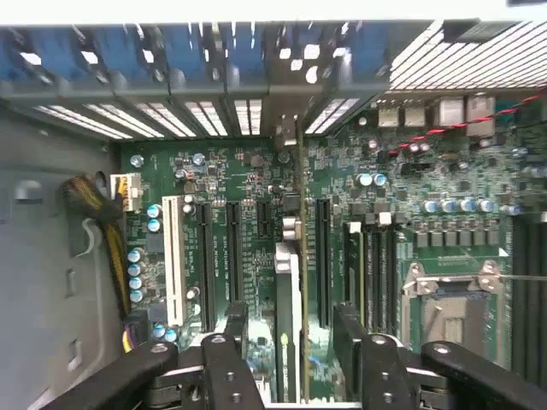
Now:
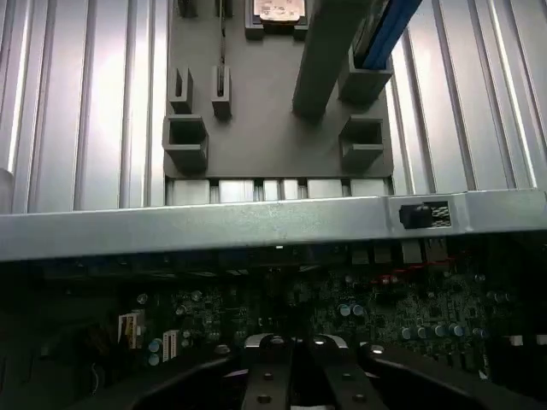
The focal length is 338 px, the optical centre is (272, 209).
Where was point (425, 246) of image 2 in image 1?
[468, 106]
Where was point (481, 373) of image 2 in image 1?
[501, 250]
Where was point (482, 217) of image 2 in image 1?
out of view
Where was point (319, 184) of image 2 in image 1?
hidden
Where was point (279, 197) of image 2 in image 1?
hidden
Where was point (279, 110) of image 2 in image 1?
out of view
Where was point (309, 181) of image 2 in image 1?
hidden
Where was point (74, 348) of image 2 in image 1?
[60, 200]
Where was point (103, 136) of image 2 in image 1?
out of view
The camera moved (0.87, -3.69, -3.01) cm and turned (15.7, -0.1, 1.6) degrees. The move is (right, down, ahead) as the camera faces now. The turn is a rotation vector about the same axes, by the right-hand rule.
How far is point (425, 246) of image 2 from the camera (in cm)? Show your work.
In image 1: (468, 106)
Lens distortion: small
Without the rotation = (468, 106) rotated by (-15.7, 0.1, -1.6) degrees = (458, 196)
Disparity in y = 196 − 246 = -50 px
Pixels from centre = 196 − 209 = -13 px
Depth = (focal length × move down − pixels from centre × move ahead) / disparity = (338 × (-3.69) − (-13) × (-3.01)) / (-50) = (-1247.22 − 39.13) / (-50) = -1286.35 / (-50) = 25.7 cm
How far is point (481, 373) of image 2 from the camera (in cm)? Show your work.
In image 1: (501, 250)
Lens distortion: small
Without the rotation = (501, 250) rotated by (-15.7, 0.1, -1.6) degrees = (521, 343)
Disparity in x = 521 − 481 = 40 px
Pixels from centre = 521 − 272 = 249 px
Depth = (focal length × move right − pixels from centre × move ahead) / disparity = (338 × 0.87 − 249 × (-3.01)) / 40 = (294.06 − (-749.49)) / 40 = 1043.55 / 40 = 26.1 cm
